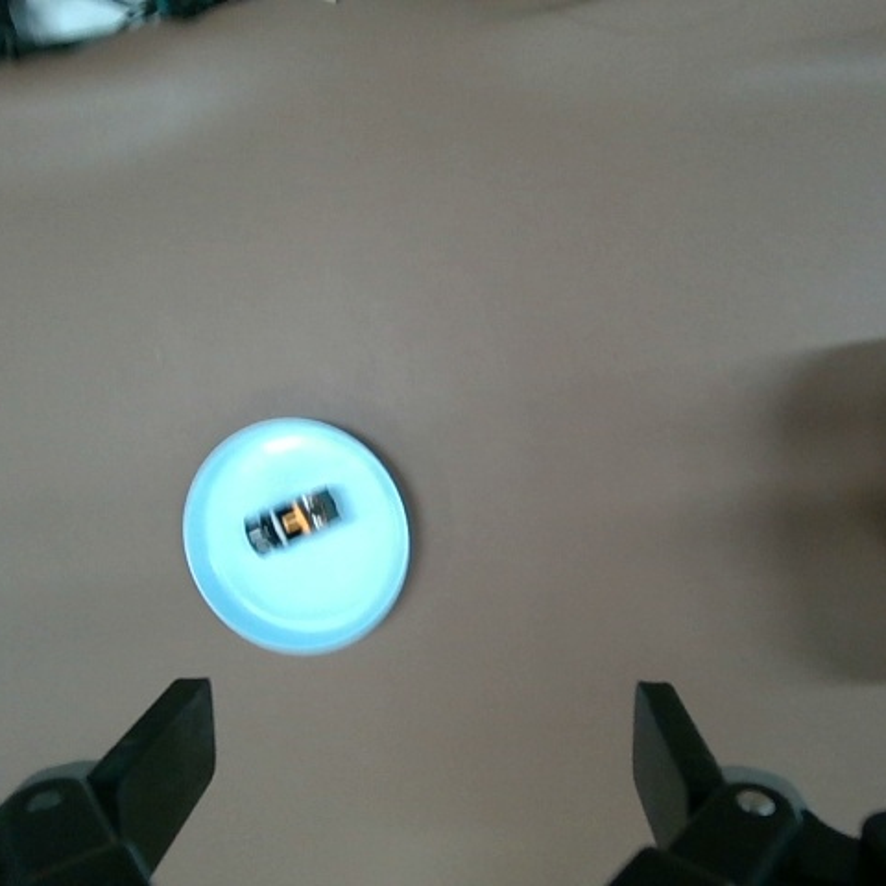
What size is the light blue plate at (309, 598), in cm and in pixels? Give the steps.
Real span ≈ 18.7 cm
Edges: (296, 419), (296, 652)
Span in pixels = 652 − 419 = 233 px
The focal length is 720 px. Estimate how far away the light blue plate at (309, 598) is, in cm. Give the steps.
Depth = focal length × real span / span in pixels = 720 × 18.7 / 233 = 57.8 cm
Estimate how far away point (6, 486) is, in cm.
61.1
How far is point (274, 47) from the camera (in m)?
0.552
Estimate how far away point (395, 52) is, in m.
0.541
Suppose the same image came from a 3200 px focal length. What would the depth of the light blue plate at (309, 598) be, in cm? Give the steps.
Depth = focal length × real span / span in pixels = 3200 × 18.7 / 233 = 256.8 cm
